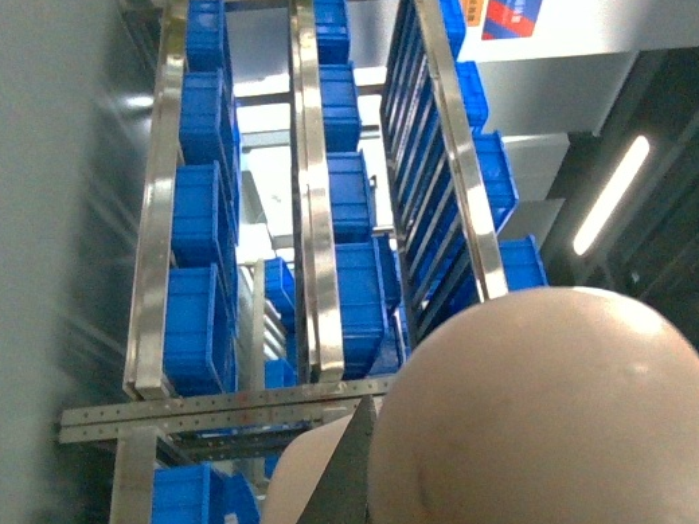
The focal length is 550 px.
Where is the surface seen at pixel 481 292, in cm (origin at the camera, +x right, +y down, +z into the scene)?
(41.9, 9.6, 168.5)

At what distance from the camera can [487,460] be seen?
6.9 centimetres

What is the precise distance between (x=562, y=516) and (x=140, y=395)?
1.811 meters

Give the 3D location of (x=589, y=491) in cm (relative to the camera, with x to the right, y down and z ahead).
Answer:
(3.0, 2.9, 6.4)

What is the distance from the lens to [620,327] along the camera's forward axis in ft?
0.250

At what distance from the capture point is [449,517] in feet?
0.226

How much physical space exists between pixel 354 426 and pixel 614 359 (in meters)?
0.052

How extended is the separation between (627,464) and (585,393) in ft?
0.033

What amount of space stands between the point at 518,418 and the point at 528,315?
0.056 ft

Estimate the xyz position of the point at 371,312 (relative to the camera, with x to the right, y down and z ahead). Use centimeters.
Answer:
(7.4, 16.5, 175.8)

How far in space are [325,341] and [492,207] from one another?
2.810 feet

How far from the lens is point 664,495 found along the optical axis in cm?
6.3

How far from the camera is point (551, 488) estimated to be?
0.065 meters

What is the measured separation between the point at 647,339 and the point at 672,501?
22 mm

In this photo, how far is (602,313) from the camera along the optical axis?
78 millimetres

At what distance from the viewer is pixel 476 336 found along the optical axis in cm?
8.0

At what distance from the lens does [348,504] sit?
0.272 ft

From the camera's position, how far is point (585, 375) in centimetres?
7.1
